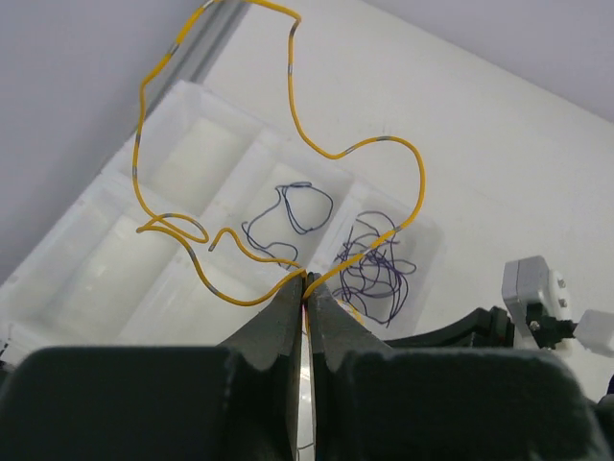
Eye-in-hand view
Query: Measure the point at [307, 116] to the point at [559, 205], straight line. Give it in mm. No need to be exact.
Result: The distance is about 415 millimetres.
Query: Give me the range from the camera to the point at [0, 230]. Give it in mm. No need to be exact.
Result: About 377 millimetres.
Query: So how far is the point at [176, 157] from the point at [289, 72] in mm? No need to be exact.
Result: It's about 207 millimetres.
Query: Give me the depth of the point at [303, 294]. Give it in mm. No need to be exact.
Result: The depth is 125 millimetres.
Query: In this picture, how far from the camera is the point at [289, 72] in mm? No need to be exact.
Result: 544 millimetres from the camera.
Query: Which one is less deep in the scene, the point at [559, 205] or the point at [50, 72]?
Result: The point at [50, 72], it seems.
